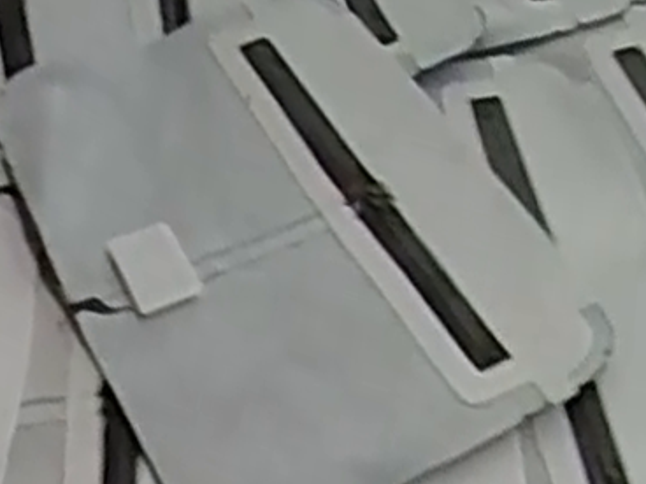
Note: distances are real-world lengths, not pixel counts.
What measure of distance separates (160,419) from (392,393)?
0.204ft

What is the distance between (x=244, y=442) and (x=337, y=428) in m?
0.025

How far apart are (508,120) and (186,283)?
0.396 ft

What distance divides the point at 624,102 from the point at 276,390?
0.157 meters

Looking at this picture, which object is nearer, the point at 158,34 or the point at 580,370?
the point at 580,370

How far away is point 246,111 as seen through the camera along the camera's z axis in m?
0.432

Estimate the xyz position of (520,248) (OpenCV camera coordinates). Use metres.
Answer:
(0.058, 0.002, 0.382)

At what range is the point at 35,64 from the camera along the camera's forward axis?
0.456m

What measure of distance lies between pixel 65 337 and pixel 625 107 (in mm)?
192

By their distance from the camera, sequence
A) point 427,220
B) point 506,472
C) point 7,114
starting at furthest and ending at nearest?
point 7,114 > point 427,220 > point 506,472

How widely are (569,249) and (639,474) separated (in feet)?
0.246

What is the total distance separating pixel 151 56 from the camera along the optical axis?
1.495 ft

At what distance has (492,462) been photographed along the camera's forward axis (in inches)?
13.49

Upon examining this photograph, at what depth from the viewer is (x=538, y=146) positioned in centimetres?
41.9

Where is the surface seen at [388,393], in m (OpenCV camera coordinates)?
(0.018, 0.041, 0.354)

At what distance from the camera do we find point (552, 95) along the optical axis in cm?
43.2

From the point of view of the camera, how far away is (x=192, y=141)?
16.85 inches

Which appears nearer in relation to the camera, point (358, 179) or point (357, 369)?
point (357, 369)

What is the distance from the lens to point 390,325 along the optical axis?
1.207 ft

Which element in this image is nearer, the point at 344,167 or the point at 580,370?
the point at 580,370

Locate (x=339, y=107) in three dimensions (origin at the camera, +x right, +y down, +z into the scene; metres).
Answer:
(0.005, -0.044, 0.427)

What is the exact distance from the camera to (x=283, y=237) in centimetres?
39.6

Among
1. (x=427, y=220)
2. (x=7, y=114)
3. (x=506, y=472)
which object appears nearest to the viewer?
(x=506, y=472)
